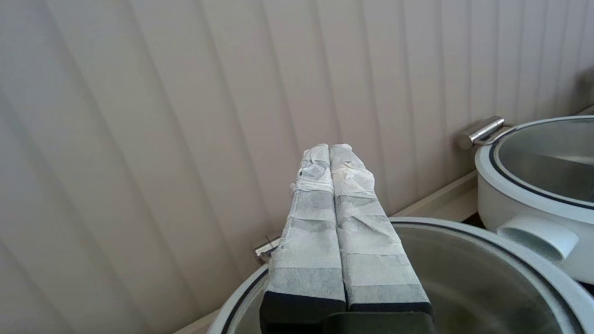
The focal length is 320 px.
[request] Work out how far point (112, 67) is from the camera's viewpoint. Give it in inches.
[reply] approx. 15 inches
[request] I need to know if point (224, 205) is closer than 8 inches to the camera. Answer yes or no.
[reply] no
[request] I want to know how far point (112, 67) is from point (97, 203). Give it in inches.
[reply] approx. 7 inches
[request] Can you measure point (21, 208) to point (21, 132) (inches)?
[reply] approx. 4 inches
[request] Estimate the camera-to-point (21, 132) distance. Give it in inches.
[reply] approx. 14 inches
